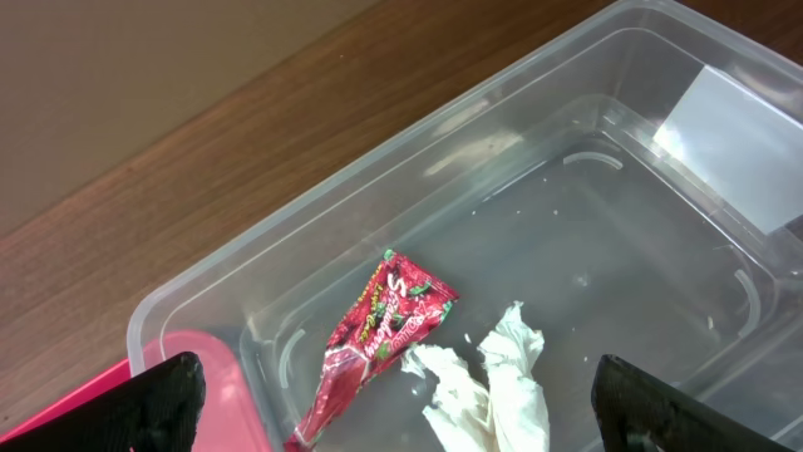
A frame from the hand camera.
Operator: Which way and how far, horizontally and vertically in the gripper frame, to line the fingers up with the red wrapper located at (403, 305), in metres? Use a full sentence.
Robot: The alignment correction needed for the red wrapper located at (403, 305) in gripper coordinates is 0.003 meters right and 0.079 meters down.
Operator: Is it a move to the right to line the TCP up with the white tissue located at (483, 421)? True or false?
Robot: True.
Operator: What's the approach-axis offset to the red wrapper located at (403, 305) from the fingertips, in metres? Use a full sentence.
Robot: To be level with the red wrapper located at (403, 305), the gripper must still advance 0.137 meters.
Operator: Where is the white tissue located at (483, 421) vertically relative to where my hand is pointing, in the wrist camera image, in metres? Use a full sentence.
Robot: Seen from the wrist camera, the white tissue located at (483, 421) sits off the gripper axis vertically, at 0.109 meters down.
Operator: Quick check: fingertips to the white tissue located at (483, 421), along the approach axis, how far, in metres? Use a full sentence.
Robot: The approach-axis offset between the TCP and the white tissue located at (483, 421) is 0.078 meters.
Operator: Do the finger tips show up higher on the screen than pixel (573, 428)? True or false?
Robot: True.
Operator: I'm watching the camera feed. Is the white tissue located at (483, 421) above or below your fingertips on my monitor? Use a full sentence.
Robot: The white tissue located at (483, 421) appears below the fingertips in the image.
